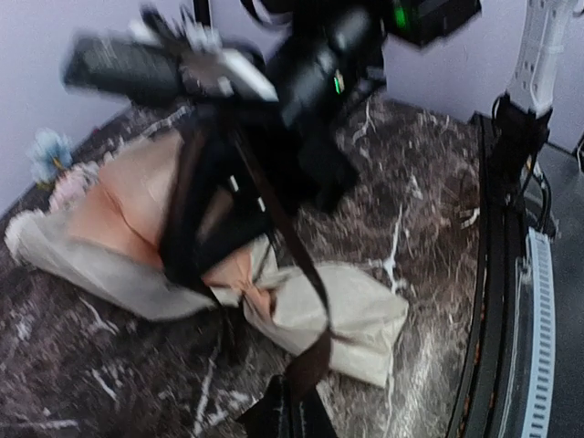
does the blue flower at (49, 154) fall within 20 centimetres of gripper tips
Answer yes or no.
No.

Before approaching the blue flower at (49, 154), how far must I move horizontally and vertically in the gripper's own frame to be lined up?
Left by 29.0 centimetres, up by 3.8 centimetres.

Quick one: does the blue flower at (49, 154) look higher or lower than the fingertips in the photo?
Higher.

